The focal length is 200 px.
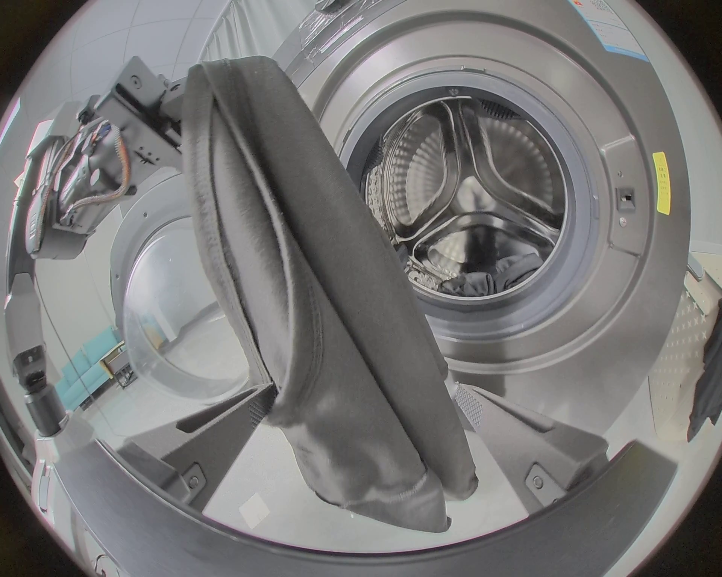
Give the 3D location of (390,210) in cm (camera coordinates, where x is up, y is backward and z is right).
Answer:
(23.6, -55.9, 8.6)

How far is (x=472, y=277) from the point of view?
39.1cm

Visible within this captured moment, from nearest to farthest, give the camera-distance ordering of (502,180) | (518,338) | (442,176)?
(518,338) < (502,180) < (442,176)

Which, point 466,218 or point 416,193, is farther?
point 416,193

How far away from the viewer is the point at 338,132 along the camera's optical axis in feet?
0.727

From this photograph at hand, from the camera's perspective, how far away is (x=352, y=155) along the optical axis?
22.7 centimetres

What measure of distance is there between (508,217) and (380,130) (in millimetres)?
345

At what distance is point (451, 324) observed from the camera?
0.887 ft

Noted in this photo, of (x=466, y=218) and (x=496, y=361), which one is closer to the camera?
(x=496, y=361)

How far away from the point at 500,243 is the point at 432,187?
221mm

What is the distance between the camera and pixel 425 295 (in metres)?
0.339

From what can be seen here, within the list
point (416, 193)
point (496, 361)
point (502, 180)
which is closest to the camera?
point (496, 361)

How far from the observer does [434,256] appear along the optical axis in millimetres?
552

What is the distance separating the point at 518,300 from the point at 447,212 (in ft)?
0.986

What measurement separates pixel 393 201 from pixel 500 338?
1.514 ft

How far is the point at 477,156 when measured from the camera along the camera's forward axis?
1.100ft

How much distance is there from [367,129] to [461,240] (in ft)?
1.271

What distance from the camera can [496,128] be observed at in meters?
0.291

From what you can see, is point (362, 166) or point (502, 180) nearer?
point (362, 166)

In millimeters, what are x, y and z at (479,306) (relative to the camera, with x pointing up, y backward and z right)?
(-29, -282, 188)

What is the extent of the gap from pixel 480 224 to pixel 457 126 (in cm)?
23.6

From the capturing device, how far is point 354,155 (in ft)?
0.753

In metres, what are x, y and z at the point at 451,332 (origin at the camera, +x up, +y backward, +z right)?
(-0.064, -0.267, 0.131)
